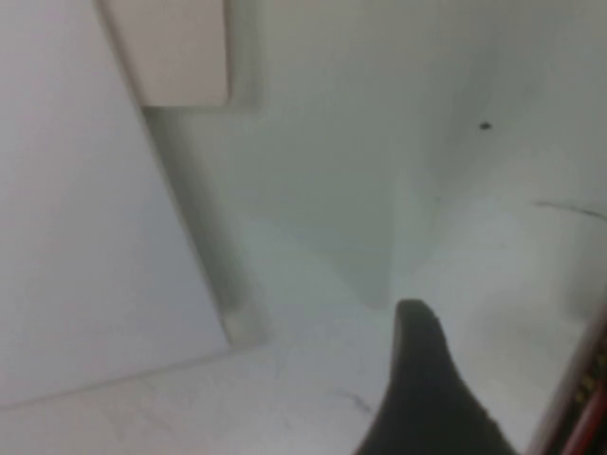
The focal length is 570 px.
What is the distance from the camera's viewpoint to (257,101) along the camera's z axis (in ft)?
0.419

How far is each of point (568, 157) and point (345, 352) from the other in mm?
69

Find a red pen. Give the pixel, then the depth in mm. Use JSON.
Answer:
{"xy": [590, 409], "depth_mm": 144}

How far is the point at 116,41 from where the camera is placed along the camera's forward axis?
12.3cm

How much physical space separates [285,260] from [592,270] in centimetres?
7.2

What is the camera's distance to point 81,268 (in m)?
0.141

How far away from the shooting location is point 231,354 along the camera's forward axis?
0.148 m

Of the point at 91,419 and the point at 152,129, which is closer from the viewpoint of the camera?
the point at 152,129

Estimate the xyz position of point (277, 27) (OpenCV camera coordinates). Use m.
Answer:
(-0.004, -0.044, 0.123)

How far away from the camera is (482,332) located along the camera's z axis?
0.141 m

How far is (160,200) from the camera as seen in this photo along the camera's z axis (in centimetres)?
13.3

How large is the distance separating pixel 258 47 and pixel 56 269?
7.2 cm

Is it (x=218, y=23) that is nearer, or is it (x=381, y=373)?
(x=218, y=23)

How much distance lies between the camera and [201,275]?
0.139 m

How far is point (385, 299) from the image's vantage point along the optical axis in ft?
0.459

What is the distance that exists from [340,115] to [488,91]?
3.2cm

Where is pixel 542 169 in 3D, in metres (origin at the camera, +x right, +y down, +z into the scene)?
(0.055, -0.014, 0.128)
